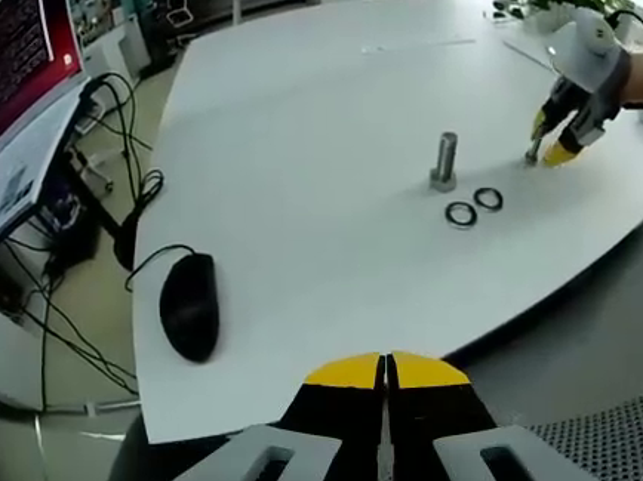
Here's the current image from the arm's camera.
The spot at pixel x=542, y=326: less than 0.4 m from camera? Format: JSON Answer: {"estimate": true}
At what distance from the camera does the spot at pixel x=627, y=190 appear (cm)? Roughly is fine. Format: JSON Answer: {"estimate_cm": 28}
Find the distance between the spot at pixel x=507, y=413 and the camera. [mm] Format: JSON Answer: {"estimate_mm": 205}
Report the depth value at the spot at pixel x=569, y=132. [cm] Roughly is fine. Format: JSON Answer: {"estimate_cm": 26}
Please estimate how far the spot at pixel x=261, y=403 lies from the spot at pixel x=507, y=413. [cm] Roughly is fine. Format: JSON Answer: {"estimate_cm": 21}
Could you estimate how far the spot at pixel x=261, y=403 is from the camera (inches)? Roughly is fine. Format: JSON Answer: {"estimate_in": 10}
